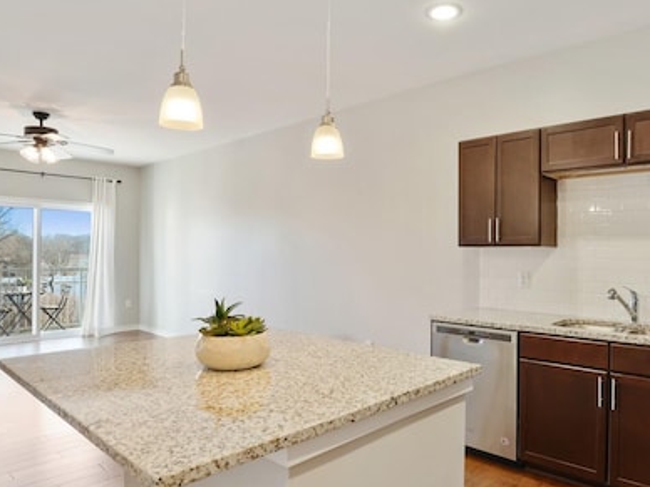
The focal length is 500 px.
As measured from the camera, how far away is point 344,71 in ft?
12.7

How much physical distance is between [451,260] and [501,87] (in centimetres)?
135

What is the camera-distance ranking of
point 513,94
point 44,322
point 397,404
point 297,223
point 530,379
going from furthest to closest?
point 44,322 > point 297,223 > point 513,94 > point 530,379 > point 397,404

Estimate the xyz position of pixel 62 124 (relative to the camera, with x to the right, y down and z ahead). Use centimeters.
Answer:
(-282, -129, 587)

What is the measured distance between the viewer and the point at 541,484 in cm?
276

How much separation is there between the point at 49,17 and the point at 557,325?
357cm

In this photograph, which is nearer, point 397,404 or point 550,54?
point 397,404

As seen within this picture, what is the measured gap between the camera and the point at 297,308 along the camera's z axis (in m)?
5.39

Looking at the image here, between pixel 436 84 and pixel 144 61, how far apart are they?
2.23 meters

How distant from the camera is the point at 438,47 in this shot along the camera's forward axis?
3363 millimetres

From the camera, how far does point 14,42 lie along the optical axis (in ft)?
11.9

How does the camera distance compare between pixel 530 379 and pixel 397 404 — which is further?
pixel 530 379

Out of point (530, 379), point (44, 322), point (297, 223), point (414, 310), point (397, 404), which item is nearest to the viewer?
point (397, 404)

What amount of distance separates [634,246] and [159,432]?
2913 mm

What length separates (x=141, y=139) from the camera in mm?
6530

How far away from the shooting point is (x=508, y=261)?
3.54m

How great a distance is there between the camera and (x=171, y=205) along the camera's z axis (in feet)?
25.6

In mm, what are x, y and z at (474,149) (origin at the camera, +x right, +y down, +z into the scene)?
(1067, -658, 3416)

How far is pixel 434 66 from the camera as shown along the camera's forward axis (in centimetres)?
370

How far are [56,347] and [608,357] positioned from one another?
7.04 metres

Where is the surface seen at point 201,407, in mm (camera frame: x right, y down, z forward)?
(-331, 455, 1406)

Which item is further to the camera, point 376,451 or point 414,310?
point 414,310

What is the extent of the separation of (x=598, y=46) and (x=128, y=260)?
298 inches
